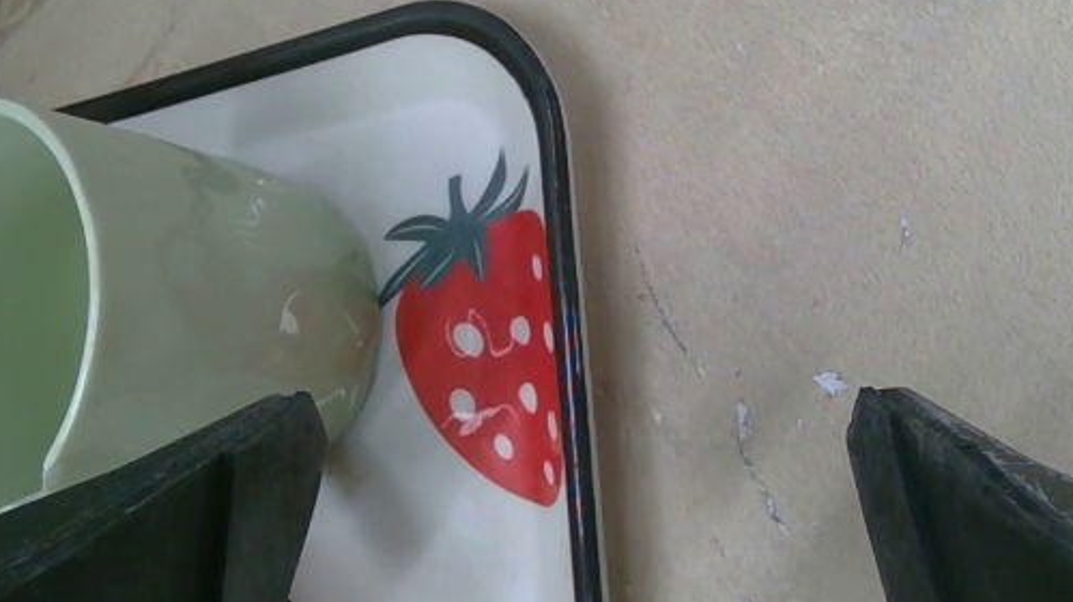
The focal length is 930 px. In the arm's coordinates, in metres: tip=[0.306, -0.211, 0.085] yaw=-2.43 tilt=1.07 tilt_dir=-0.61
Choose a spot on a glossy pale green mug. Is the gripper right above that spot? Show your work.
Glossy pale green mug: pixel (18, 263)
Where the gripper would land: (725, 416)
Gap right in the image ≈ -0.157 m
Gap up in the image ≈ 0.035 m
Image right, in the arm's axes = (cos(yaw), sin(yaw)) = (cos(-2.43), sin(-2.43)) = (-0.757, -0.653)
Image up, in the arm's axes = (-sin(yaw), cos(yaw)) = (0.653, -0.757)
Move = gap right × image right + gap up × image up = -0.157 × (-0.757, -0.653) + 0.035 × (0.653, -0.757) = (0.142, 0.076) m
Goal = tip + move = (0.306, -0.211) + (0.142, 0.076) = (0.448, -0.135) m
Distance to move = √(0.142² + 0.076²) = 0.161 m
Lined up (within 0.02 m)? 0.161 ≥ 0.02, so no
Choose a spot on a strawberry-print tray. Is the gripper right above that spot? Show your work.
Strawberry-print tray: pixel (392, 108)
Where the gripper would land: (725, 416)
Gap right in the image ≈ -0.088 m
Gap up in the image ≈ 0.081 m
Image right, in the arm's axes = (cos(yaw), sin(yaw)) = (cos(-2.43), sin(-2.43)) = (-0.757, -0.653)
Image up, in the arm's axes = (-sin(yaw), cos(yaw)) = (0.653, -0.757)
Move = gap right × image right + gap up × image up = -0.088 × (-0.757, -0.653) + 0.081 × (0.653, -0.757) = (0.120, -0.004) m
Goal = tip + move = (0.306, -0.211) + (0.120, -0.004) = (0.426, -0.215) m
Distance to move = √(0.120² + (-0.004)²) = 0.120 m
Lined up (within 0.02 m)? 0.120 ≥ 0.02, so no
